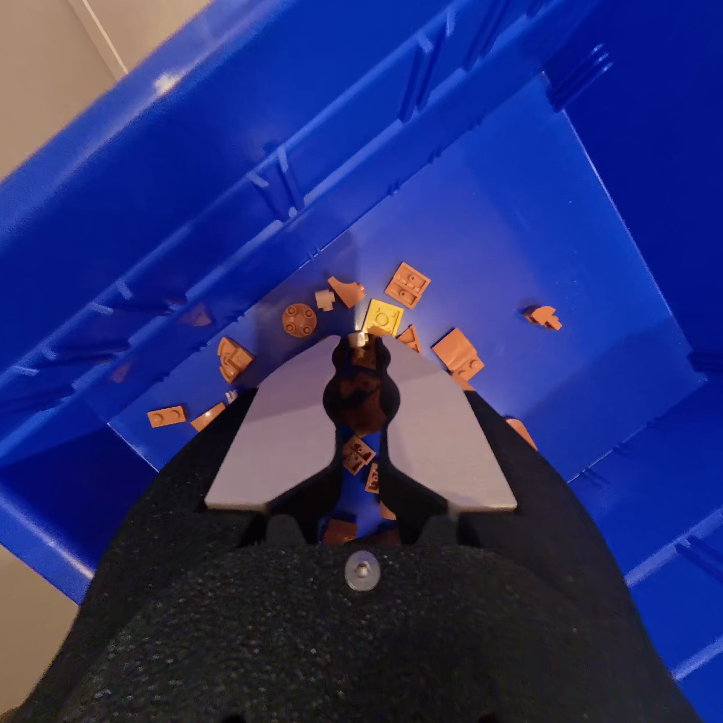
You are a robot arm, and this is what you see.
Operator: Check the photo: how much farther is the yellow square plate located at 384,318 than the blue bin located at 196,196, in centimeters? Reply in plain English.
Robot: The camera's distance to the yellow square plate located at 384,318 is greater than its distance to the blue bin located at 196,196 by 8.6 centimetres.
Operator: How far away does the round brown plate located at 299,319 sit from the point where this was shot, in centimeters? Reply in plain English.
Robot: The range from the camera to the round brown plate located at 299,319 is 14.4 centimetres.
Operator: Report the depth value at the spot at 529,679. [centimeters] Reply in plain English.
Robot: In this image, the depth of the spot at 529,679 is roughly 4.0 centimetres.
Operator: So how far away from us is the spot at 205,250 in this picture, in centimeters? Reply in plain English.
Robot: The estimated depth of the spot at 205,250 from the camera is 8.1 centimetres.
Operator: does the spot at 674,601 exceed 30 centimetres in distance from the camera
Robot: Nope.
Operator: Is the spot at 486,8 less than 3 centimetres away from where the picture was taken?
Robot: Nope.
Operator: From the camera's point of view, is the spot at 333,434 or the spot at 699,360 farther away? Reply in plain English.
Robot: Comparing the spot at 699,360 with the spot at 333,434, the object at greater depth is the spot at 699,360.
